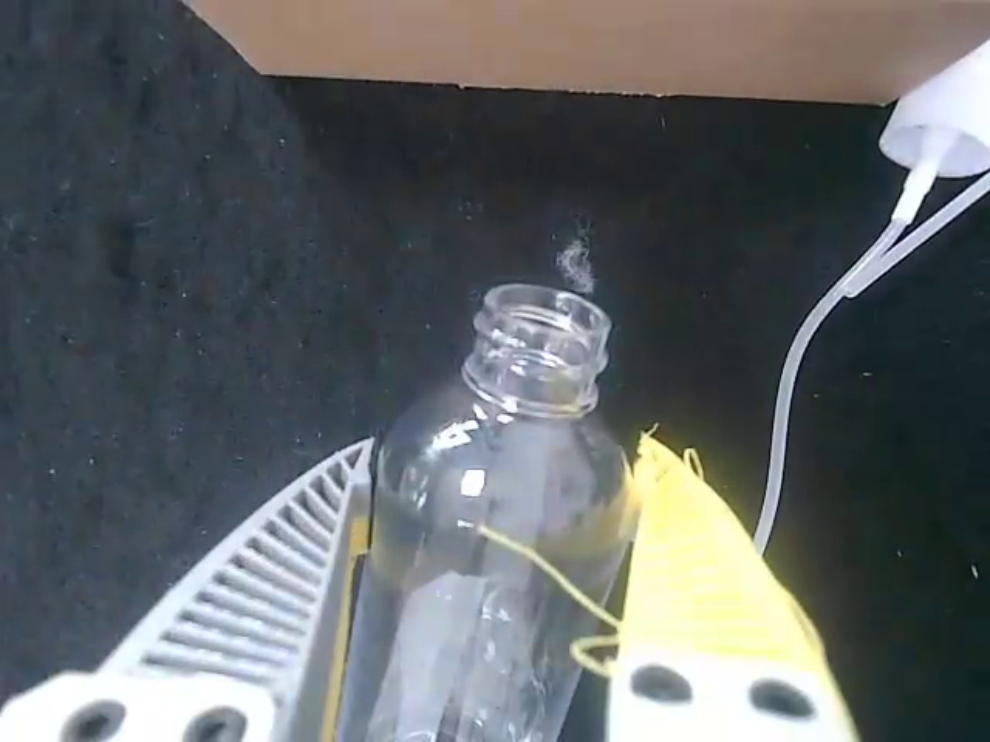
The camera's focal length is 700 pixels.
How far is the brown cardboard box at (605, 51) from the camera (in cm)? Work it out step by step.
Real span: about 16.9 cm
Edges: (238, 51), (970, 51)
Span in the image = 970 - 238 = 732 px
Distance = focal length * real span / span in the image = 700 * 16.9 / 732 = 16.2 cm
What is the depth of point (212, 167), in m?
0.198
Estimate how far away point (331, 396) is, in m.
0.192
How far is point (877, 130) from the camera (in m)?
0.183
